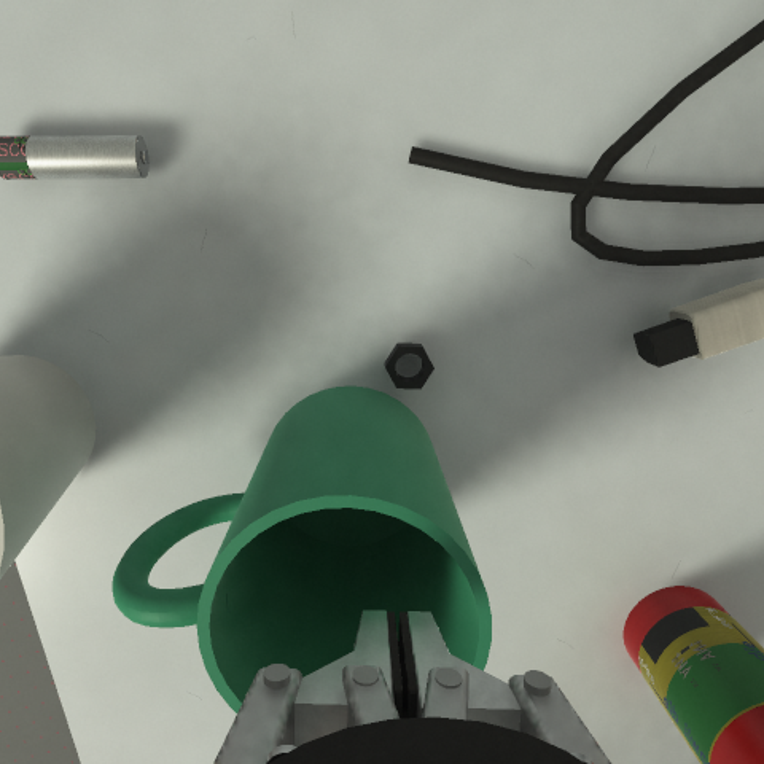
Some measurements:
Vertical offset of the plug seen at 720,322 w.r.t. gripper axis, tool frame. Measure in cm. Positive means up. 5.6
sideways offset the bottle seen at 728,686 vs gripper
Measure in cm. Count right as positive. 11.5
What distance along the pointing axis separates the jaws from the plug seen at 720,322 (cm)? 9.9
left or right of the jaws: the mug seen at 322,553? left
